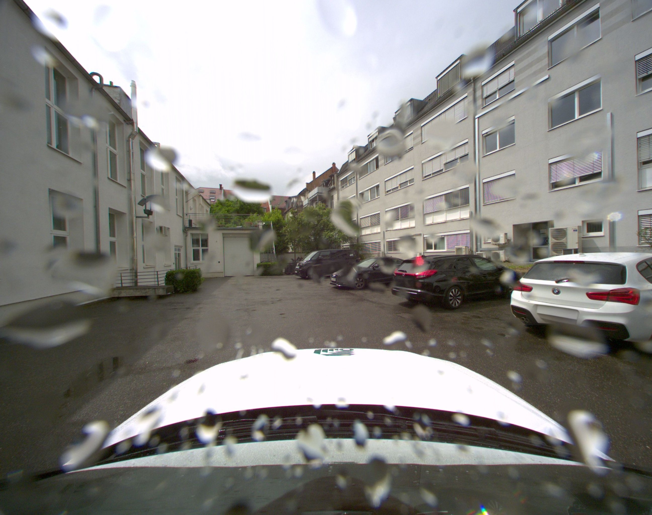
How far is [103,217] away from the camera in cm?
918

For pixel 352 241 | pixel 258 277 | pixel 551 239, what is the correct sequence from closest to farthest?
pixel 551 239 < pixel 258 277 < pixel 352 241

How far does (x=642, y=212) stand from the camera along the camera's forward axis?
971 centimetres

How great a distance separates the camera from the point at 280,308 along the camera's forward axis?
6947 millimetres

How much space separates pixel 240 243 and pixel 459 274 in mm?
18399

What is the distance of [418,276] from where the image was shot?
6.54 metres

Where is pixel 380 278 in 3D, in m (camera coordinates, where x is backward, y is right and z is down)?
(-11.16, 2.27, 1.03)

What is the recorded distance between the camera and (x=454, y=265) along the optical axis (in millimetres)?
6815

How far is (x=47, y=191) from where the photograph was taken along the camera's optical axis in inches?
264

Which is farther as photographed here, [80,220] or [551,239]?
[551,239]

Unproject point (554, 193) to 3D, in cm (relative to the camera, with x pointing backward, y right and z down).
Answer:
(-1223, 1125, -312)

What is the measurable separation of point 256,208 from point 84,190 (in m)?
44.0

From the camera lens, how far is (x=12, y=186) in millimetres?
5753

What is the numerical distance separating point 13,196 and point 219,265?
14.5 m

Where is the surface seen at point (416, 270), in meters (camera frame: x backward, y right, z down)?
(-6.75, 2.37, 0.40)

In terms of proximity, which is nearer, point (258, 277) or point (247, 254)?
point (258, 277)

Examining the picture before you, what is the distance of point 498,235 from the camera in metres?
14.4

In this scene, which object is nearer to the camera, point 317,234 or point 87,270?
point 87,270

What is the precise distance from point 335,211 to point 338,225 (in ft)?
11.0

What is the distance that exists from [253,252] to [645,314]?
20584 millimetres

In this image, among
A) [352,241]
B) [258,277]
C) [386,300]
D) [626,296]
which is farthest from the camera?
[352,241]

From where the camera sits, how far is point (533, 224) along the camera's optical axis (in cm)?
1456

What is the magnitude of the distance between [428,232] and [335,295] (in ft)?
44.0
